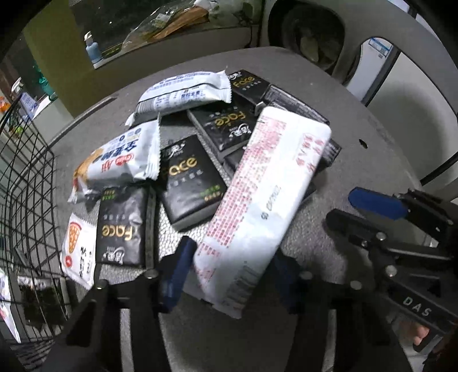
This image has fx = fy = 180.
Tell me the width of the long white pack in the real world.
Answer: I'd estimate 4.3 cm.
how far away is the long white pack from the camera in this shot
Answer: 10.1 cm from the camera.
